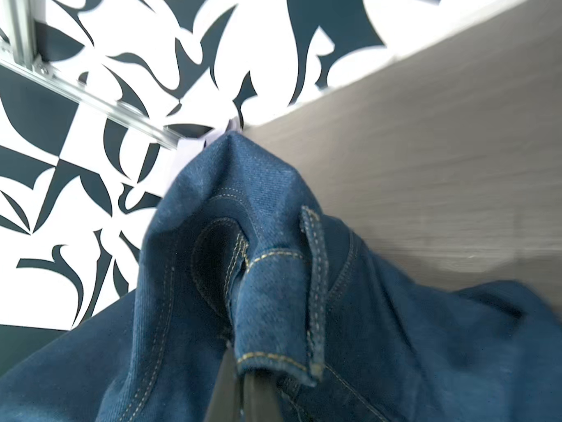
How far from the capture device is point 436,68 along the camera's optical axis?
0.997ft

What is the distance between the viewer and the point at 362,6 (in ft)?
1.082

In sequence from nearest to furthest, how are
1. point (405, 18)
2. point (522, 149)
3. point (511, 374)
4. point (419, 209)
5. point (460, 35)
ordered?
point (511, 374) < point (522, 149) < point (419, 209) < point (460, 35) < point (405, 18)

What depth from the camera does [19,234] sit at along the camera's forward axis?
1.630 feet

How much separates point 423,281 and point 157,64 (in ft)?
1.663

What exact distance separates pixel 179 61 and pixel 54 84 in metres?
0.320

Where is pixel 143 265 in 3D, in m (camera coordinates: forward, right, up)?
(0.115, -0.061, -0.022)

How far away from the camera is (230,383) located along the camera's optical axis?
7.5 cm

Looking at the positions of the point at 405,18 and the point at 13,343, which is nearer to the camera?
the point at 405,18

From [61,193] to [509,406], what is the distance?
72.5 cm

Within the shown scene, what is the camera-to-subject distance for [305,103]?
0.450m

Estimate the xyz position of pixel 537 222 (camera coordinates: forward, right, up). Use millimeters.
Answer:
(215, 174, -7)

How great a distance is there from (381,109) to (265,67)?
0.203 m

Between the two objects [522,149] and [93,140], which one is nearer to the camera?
[522,149]

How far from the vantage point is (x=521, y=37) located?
25.9 centimetres

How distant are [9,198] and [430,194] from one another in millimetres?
711

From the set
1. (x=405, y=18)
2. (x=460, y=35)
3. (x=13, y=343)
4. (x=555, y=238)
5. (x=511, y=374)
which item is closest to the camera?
(x=511, y=374)

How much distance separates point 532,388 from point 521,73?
0.218 m

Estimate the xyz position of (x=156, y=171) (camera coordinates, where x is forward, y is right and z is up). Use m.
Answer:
(0.693, -0.333, 0.098)

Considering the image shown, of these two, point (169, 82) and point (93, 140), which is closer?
point (169, 82)

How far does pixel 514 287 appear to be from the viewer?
207 mm

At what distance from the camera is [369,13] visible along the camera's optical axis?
336mm

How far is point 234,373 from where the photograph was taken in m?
0.080
